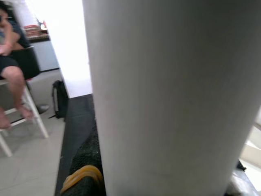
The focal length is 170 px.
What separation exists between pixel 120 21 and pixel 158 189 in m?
0.057

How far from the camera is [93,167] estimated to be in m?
0.064

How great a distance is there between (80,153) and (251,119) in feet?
0.208

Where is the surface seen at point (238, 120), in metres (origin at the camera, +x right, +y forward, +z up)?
(0.032, 0.049, -0.007)

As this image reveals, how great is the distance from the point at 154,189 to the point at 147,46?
5.1cm

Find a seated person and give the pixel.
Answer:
[11, 69]

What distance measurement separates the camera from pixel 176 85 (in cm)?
4.3

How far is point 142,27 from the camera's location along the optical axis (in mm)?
40

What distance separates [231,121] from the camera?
0.160 feet

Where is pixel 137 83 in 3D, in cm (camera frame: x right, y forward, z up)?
(0.2, 4.5, 0.3)

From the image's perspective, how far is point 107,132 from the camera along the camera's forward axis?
5.8 cm

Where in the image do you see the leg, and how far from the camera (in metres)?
(171,93), 0.044 metres

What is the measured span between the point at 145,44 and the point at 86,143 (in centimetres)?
5.0

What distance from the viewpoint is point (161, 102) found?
0.045 meters

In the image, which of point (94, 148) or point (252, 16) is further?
point (94, 148)

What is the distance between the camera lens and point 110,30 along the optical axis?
0.043m

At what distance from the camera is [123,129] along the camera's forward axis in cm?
5.3
